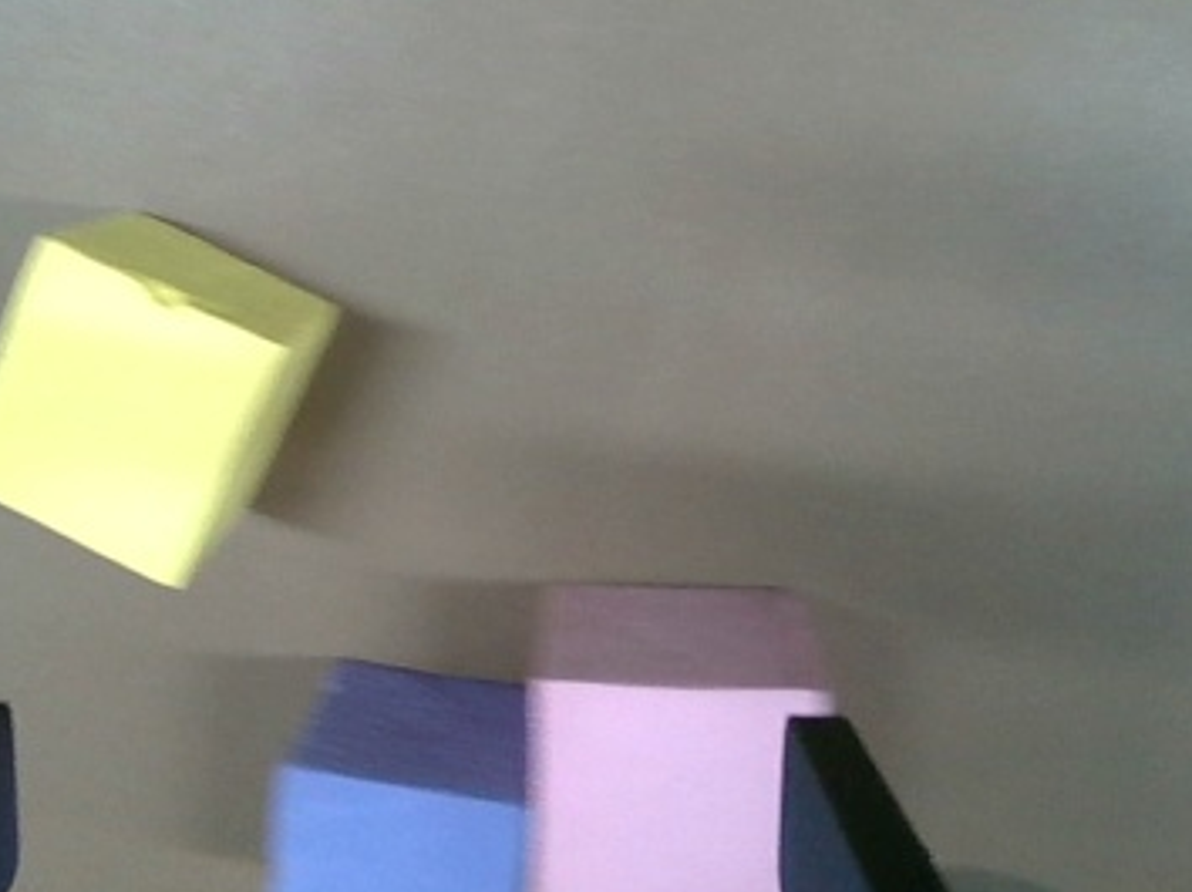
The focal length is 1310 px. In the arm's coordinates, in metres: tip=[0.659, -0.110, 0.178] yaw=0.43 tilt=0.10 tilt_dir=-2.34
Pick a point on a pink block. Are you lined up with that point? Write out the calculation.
Pink block: pixel (668, 688)
Going straight down, the gripper lands at: (506, 440)
Gap right in the picture ≈ 0.039 m
Gap up in the picture ≈ -0.044 m
Picture right, in the arm's axes = (cos(yaw), sin(yaw)) = (cos(0.43), sin(0.43)) = (0.909, 0.417)
Picture up, in the arm's axes = (-sin(yaw), cos(yaw)) = (-0.417, 0.909)
Move = gap right × picture right + gap up × picture up = 0.039 × (0.909, 0.417) + (-0.044) × (-0.417, 0.909) = (0.054, -0.024) m
Target = tip + move = (0.659, -0.110) + (0.054, -0.024) = (0.713, -0.134) m
Length of the move = √(0.054² + (-0.024)²) = 0.059 m
Lined up (within 0.02 m)? 0.059 ≥ 0.02, so no
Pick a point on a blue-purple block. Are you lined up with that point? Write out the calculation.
Blue-purple block: pixel (399, 822)
Going straight down, the gripper lands at: (506, 440)
Gap right in the picture ≈ -0.023 m
Gap up in the picture ≈ -0.080 m
Picture right, in the arm's axes = (cos(yaw), sin(yaw)) = (cos(0.43), sin(0.43)) = (0.909, 0.417)
Picture up, in the arm's axes = (-sin(yaw), cos(yaw)) = (-0.417, 0.909)
Move = gap right × picture right + gap up × picture up = -0.023 × (0.909, 0.417) + (-0.080) × (-0.417, 0.909) = (0.012, -0.082) m
Target = tip + move = (0.659, -0.110) + (0.012, -0.082) = (0.671, -0.192) m
Length of the move = √(0.012² + (-0.082)²) = 0.083 m
Lined up (within 0.02 m)? 0.083 ≥ 0.02, so no
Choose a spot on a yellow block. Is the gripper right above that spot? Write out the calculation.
Yellow block: pixel (146, 375)
Going straight down, the gripper lands at: (506, 440)
Gap right in the picture ≈ -0.076 m
Gap up in the picture ≈ 0.029 m
Picture right, in the arm's axes = (cos(yaw), sin(yaw)) = (cos(0.43), sin(0.43)) = (0.909, 0.417)
Picture up, in the arm's axes = (-sin(yaw), cos(yaw)) = (-0.417, 0.909)
Move = gap right × picture right + gap up × picture up = -0.076 × (0.909, 0.417) + 0.029 × (-0.417, 0.909) = (-0.081, -0.005) m
Target = tip + move = (0.659, -0.110) + (-0.081, -0.005) = (0.578, -0.115) m
Length of the move = √((-0.081)² + (-0.005)²) = 0.081 m
Lined up (within 0.02 m)? 0.081 ≥ 0.02, so no
